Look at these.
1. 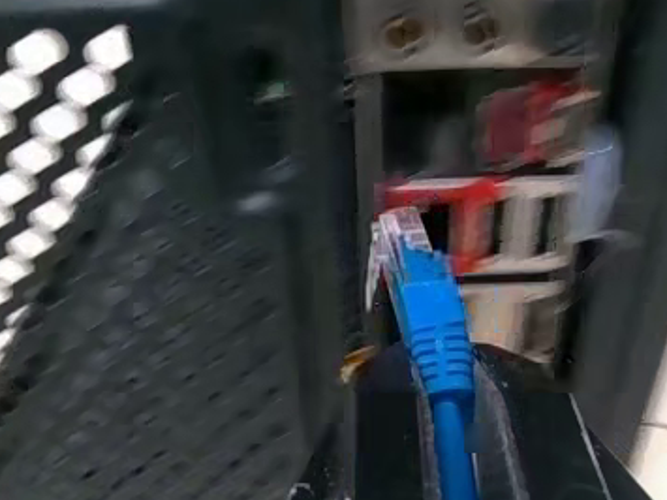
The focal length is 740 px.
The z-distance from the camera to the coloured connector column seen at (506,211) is 12.6 cm.
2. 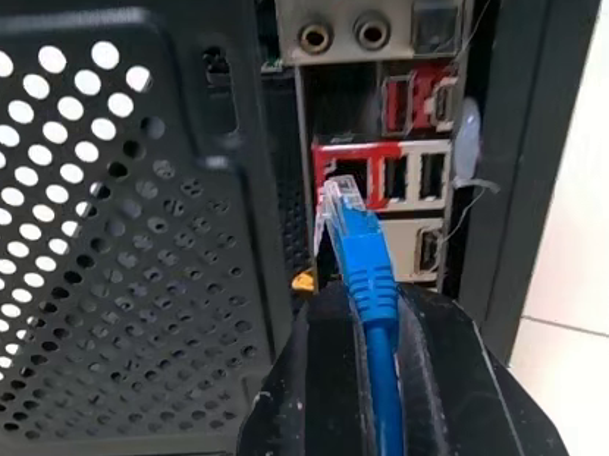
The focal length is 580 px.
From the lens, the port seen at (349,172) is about 13.4 cm away.
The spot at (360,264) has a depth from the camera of 9.4 cm.
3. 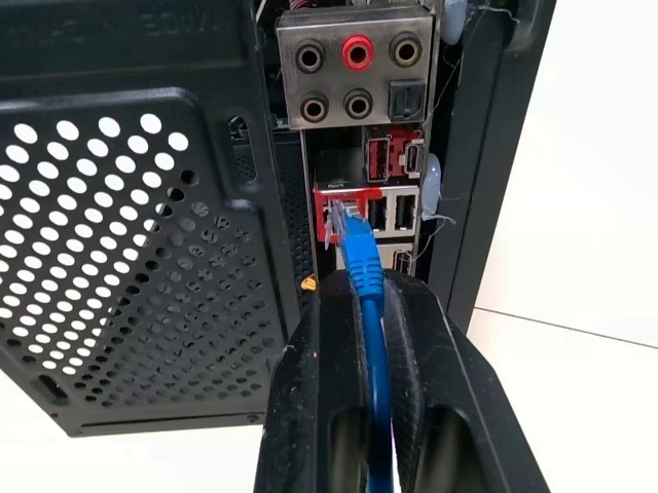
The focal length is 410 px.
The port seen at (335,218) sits 12.0 cm from the camera.
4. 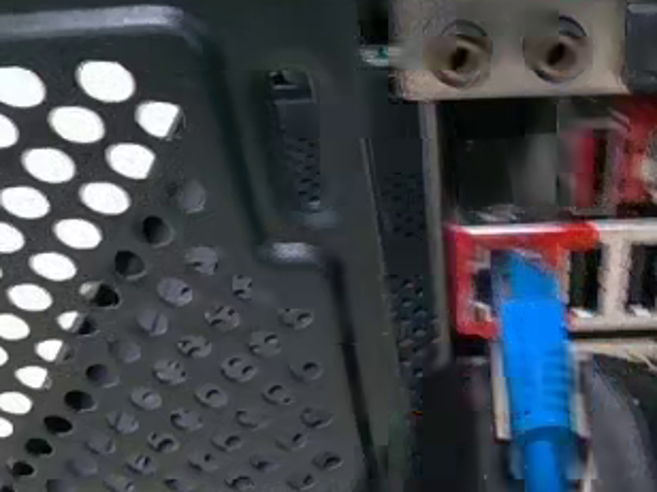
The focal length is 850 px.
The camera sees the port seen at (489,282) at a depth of 11.6 cm.
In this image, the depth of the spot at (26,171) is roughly 10.9 cm.
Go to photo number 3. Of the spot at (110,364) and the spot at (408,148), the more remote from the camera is the spot at (110,364).
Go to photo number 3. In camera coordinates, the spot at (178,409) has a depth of 18.4 cm.
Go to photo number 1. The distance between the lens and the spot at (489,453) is 7.3 cm.
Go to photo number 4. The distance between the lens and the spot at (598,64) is 9.8 cm.
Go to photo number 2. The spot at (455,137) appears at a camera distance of 13.0 cm.
